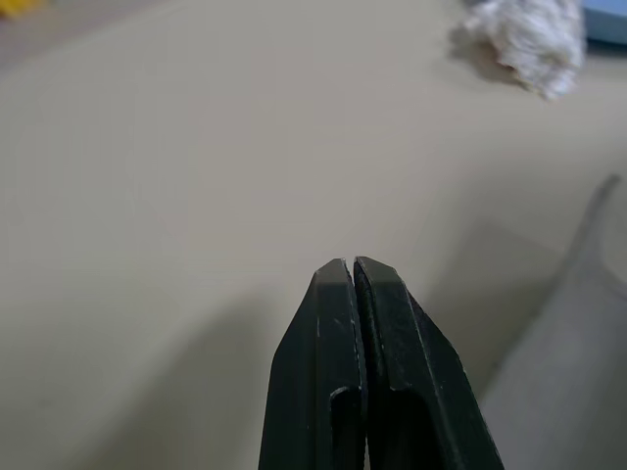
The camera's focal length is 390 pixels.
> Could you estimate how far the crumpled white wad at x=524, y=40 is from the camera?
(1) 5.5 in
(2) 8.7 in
2
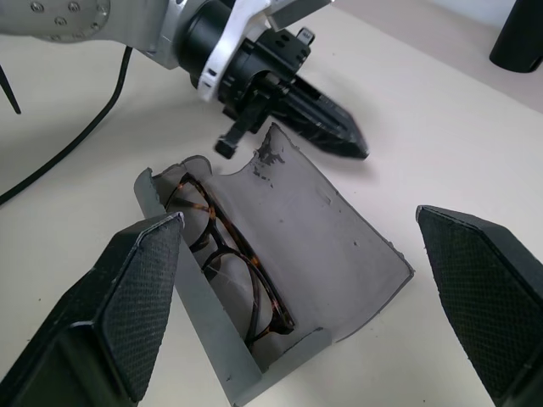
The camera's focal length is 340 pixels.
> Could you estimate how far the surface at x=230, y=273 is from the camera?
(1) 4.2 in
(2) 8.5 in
2
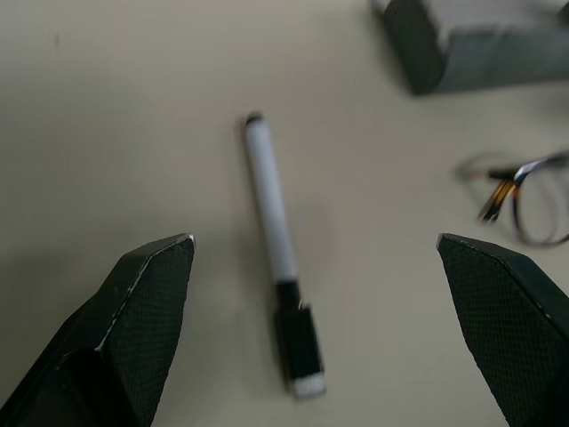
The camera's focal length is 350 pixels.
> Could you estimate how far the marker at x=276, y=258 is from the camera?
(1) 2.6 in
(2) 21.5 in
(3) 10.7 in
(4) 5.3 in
4
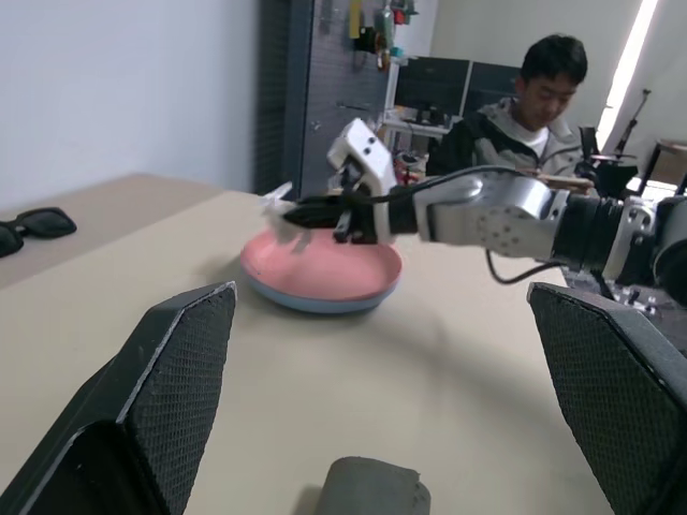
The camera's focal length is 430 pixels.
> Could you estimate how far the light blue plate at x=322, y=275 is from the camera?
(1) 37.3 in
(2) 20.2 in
2
